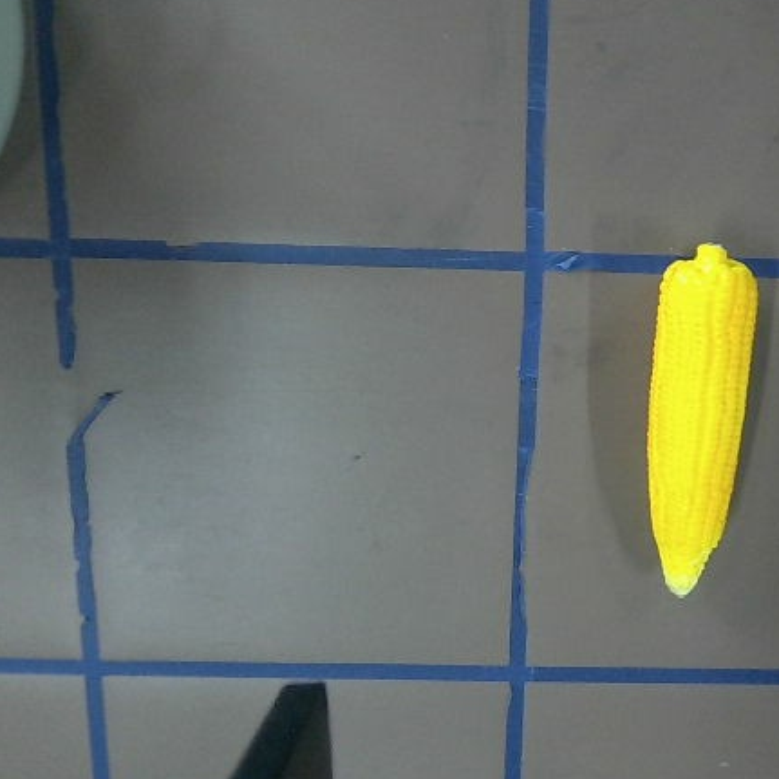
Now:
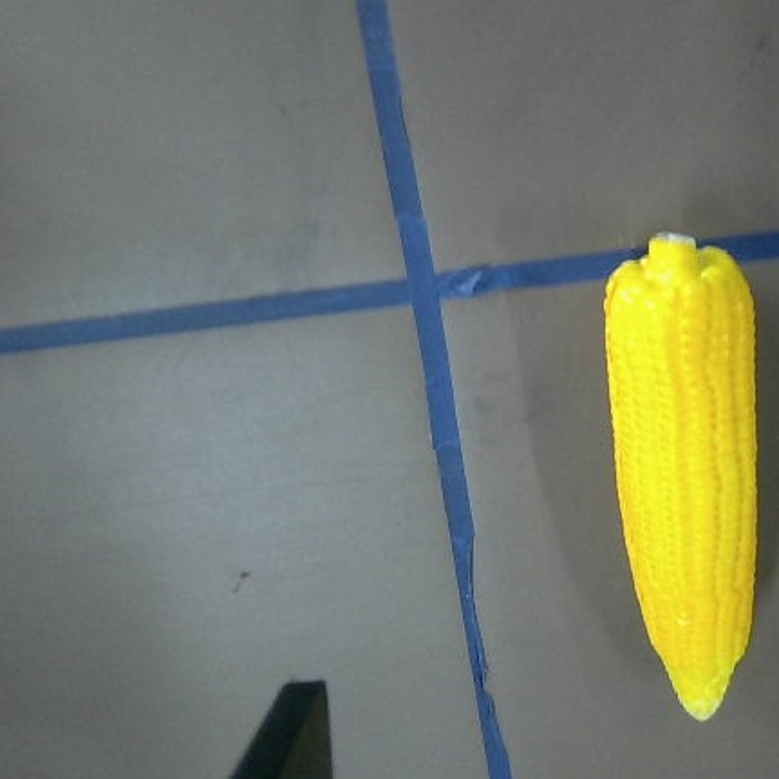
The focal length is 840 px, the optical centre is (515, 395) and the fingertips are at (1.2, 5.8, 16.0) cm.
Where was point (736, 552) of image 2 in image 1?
[727, 460]
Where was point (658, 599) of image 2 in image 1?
[669, 491]
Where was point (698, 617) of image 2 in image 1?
[696, 504]
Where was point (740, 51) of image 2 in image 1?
[763, 140]
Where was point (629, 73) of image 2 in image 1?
[694, 142]
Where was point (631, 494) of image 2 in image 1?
[663, 412]
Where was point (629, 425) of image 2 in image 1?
[671, 363]
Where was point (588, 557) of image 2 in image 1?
[612, 472]
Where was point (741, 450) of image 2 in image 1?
[740, 389]
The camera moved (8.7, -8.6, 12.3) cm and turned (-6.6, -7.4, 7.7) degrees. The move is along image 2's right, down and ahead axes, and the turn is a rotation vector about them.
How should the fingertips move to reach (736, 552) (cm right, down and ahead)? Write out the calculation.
In image 1: (727, 460)
Lens distortion: small
Without the rotation = (727, 460) rotated by (6.6, 7.4, -7.7) degrees = (847, 326)
Parallax in y = 326 - 552 = -226 px
Pixels from centre = 326 - 395 = -69 px
Depth = (focal length × move down - pixels from centre × move ahead) / parallax = (840 × (-8.6) - (-69) × 12.3) / (-226) = (-7224 - (-848.7)) / (-226) = -6375.3 / (-226) = 28.2 cm
Right of the camera = (x - centre x) × depth / focal length = (736 - 515) × 28.2 / 840 = 7.4 cm
Down from the camera = (y - centre y) × depth / focal length = (552 - 395) × 28.2 / 840 = 5.3 cm
From the fingertips = (right, down, depth) - fingertips = (7.4, 5.3, 28.2) - (1.2, 5.8, 16.0) = (6.2, -0.5, 12.2) cm
Between the fingers? no
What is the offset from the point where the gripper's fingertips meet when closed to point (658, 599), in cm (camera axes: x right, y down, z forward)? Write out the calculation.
In image 1: (669, 491)
Lens distortion: small
Without the rotation = (669, 491) rotated by (6.6, 7.4, -7.7) degrees = (789, 366)
Parallax in y = 366 - 599 = -233 px
Pixels from centre = 366 - 395 = -29 px
Depth = (focal length × move down - pixels from centre × move ahead) / parallax = (840 × (-8.6) - (-29) × 12.3) / (-233) = (-7224 - (-356.7)) / (-233) = -6867.3 / (-233) = 29.5 cm
Right of the camera = (x - centre x) × depth / focal length = (658 - 515) × 29.5 / 840 = 5.0 cm
Down from the camera = (y - centre y) × depth / focal length = (599 - 395) × 29.5 / 840 = 7.2 cm
From the fingertips = (right, down, depth) - fingertips = (5.0, 7.2, 29.5) - (1.2, 5.8, 16.0) = (3.8, 1.4, 13.5) cm
Between the fingers? no
